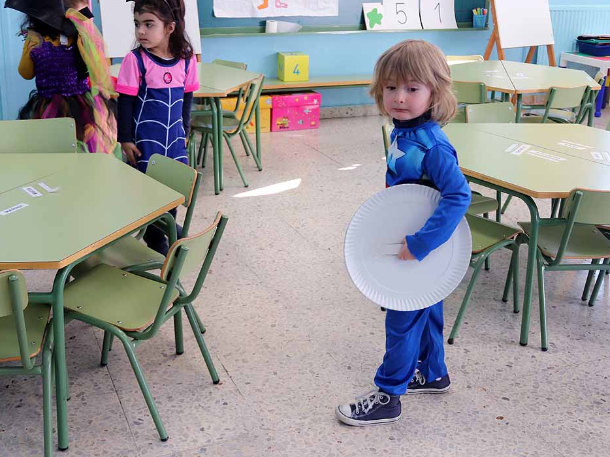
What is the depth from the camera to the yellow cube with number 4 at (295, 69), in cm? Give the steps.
Edge pixels: (277, 67), (308, 67)
Real size parallel to the image plane ≈ 28.5 cm
Size in pixels = 308 - 277 = 31 px
Focal length ≈ 700 px
Depth = focal length · real size / size in pixels = 700 · 28.5 / 31 = 643.5 cm
